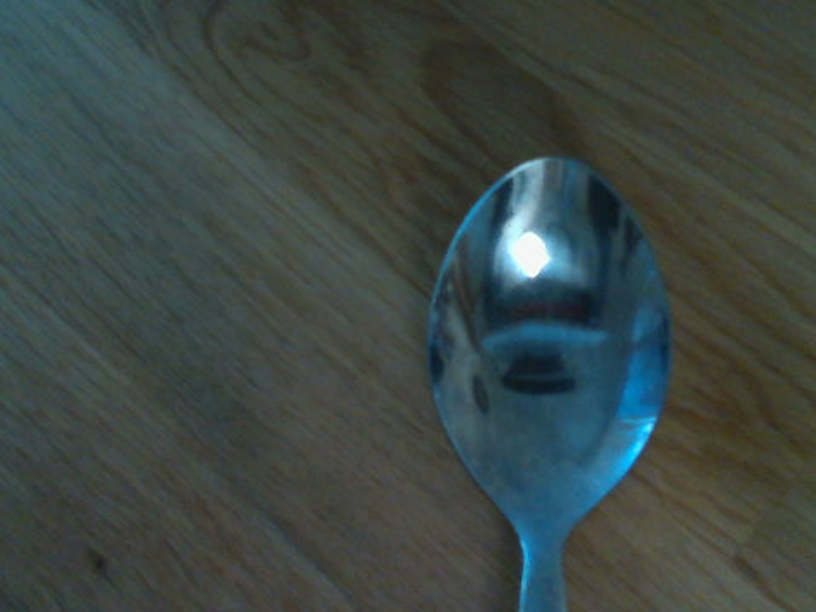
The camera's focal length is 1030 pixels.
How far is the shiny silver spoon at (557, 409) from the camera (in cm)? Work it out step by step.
Actual size ≈ 3.8 cm
Opposite edges: (438, 409), (661, 409)
Apparent size = 661 − 438 = 223 px
Depth = focal length × actual size ÷ apparent size = 1030 × 3.8 ÷ 223 = 17.6 cm
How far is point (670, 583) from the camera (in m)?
0.18
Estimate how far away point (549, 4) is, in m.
0.22
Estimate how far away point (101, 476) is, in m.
0.19
